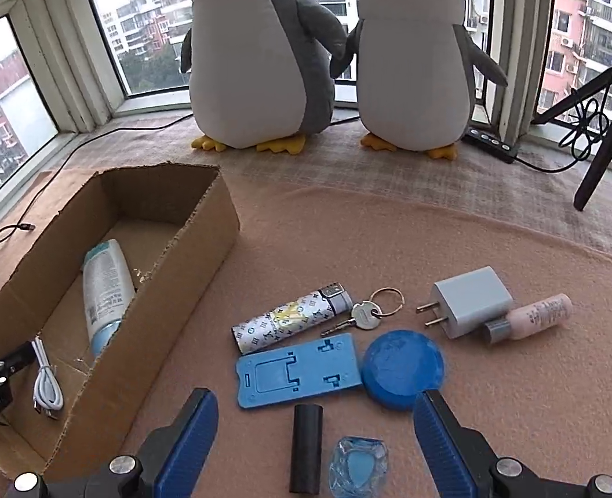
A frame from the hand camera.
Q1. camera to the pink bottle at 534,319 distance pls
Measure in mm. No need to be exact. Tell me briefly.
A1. 196 mm.

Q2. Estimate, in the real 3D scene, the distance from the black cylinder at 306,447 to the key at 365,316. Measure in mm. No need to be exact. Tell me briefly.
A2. About 97 mm apart.

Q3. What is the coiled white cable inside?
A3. The cardboard box

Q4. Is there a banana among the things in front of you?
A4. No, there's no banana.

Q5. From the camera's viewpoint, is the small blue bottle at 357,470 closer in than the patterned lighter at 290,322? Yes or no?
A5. Yes.

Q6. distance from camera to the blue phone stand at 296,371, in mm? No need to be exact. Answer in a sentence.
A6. It's about 211 mm away.

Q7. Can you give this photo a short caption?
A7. Small household items by a bright window

